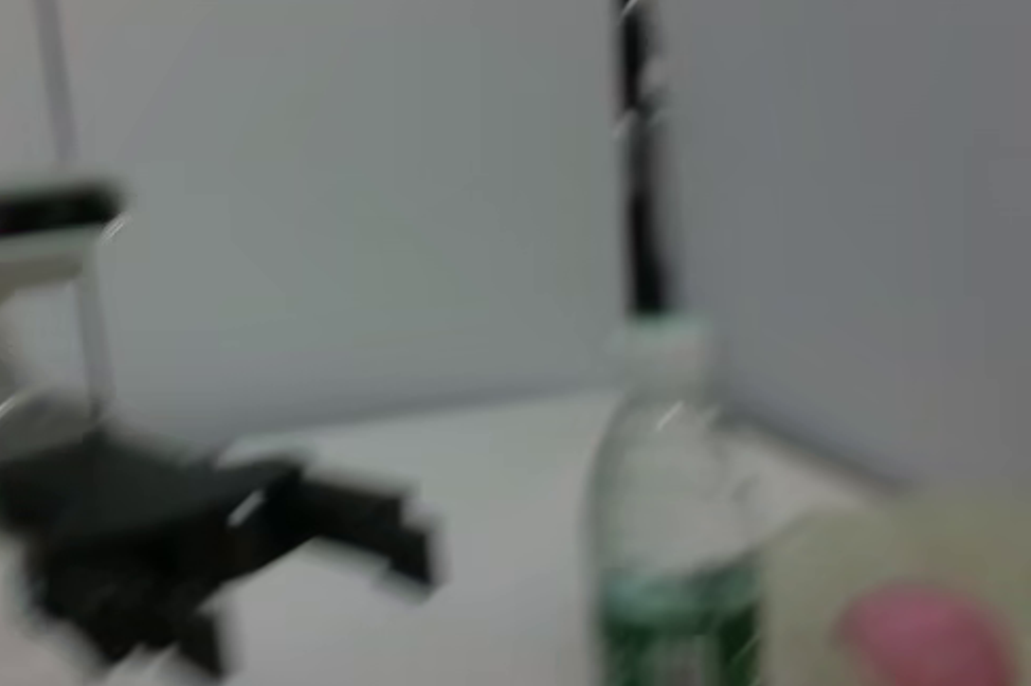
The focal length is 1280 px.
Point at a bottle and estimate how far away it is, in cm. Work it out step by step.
Position in the image: (676, 549)
Opposite edges: (596, 546), (755, 544)
Size in pixels = √((755 - 596)² + (546 - 544)²) = 159 px
Real size ≈ 5.3 cm
Distance from the camera = focal length · real size / size in pixels = 1280 · 5.3 / 159 = 42.7 cm
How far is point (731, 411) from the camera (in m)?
0.895
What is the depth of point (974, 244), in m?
0.640
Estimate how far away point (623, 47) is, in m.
0.934
